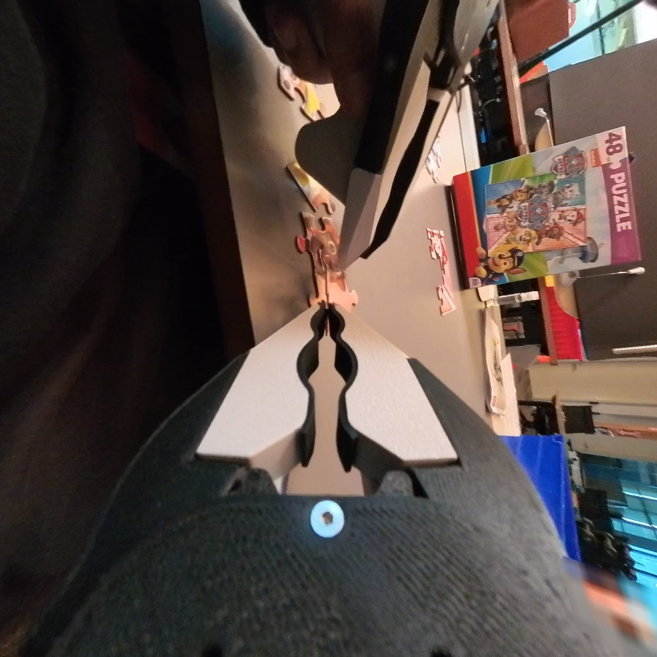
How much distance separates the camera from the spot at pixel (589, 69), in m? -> Around 0.424 m.
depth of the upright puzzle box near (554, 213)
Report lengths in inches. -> The camera is 15.7 in from the upright puzzle box near (554, 213).
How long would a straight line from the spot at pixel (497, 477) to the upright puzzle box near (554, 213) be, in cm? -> It comes to 48.6 cm.
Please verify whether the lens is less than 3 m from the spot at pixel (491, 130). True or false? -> true
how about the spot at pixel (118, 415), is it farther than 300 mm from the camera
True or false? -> false
